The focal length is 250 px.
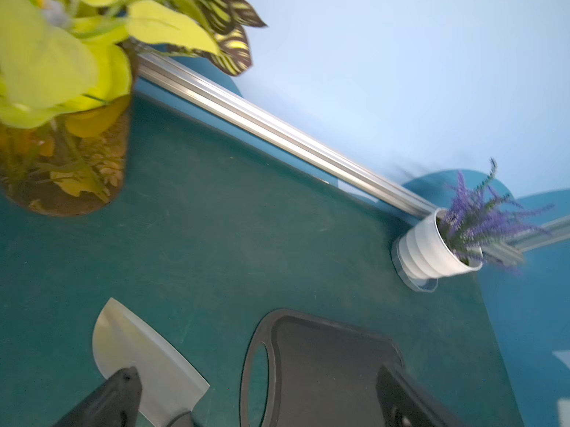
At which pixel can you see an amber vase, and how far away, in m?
(64, 155), 0.231 m

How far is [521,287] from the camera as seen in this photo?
0.656 metres

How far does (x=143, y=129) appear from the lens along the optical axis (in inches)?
14.75

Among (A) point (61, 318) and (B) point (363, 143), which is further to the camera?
(B) point (363, 143)

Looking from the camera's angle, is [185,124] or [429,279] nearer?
[185,124]

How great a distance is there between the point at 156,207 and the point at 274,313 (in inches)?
8.83

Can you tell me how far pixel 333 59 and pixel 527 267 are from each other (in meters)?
0.676

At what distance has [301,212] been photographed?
0.479 metres

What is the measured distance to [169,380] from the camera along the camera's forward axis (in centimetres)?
26.1

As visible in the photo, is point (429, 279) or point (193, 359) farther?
point (429, 279)

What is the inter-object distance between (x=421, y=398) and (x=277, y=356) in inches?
11.97

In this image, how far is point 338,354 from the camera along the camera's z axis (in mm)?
394

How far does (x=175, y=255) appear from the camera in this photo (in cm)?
32.2

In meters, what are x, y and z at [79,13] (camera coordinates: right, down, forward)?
(-0.130, -0.118, 0.147)

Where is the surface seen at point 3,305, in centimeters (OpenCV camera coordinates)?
(-28.2, 8.5, 21.3)

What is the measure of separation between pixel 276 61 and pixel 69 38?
1.080ft

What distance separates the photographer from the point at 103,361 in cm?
23.7

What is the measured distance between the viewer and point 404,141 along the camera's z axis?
503 mm
